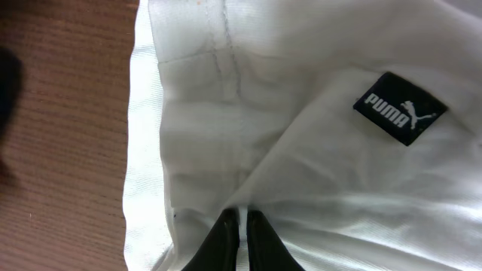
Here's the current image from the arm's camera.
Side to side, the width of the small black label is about 2.3 centimeters.
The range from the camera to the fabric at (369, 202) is 9.0 centimeters.
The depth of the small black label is 8.2 centimeters.
